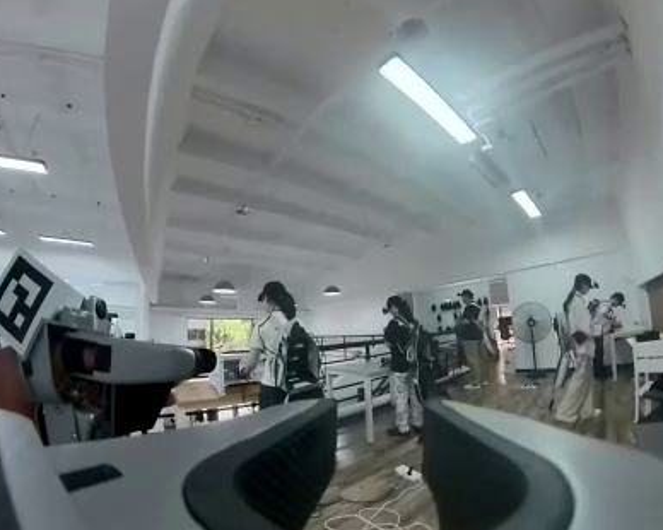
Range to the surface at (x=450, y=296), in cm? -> Approximately 449.5cm
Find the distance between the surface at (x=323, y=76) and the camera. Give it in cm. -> Approximately 210.3cm
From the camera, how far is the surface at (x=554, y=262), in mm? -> Approximately 3618mm
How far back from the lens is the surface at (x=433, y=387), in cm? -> Approximately 244.4cm
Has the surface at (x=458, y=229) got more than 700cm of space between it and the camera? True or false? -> False
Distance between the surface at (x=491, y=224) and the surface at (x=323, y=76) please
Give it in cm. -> Approximately 433.8cm
